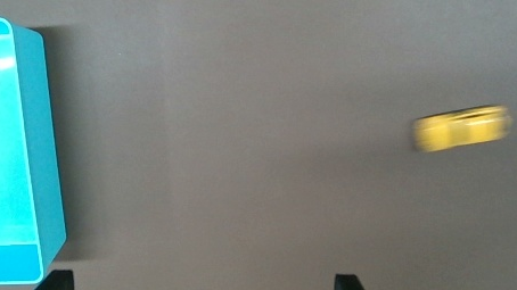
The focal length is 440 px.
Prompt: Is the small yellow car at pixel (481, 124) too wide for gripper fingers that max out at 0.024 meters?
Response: yes

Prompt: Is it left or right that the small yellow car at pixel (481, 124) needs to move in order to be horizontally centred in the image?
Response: left

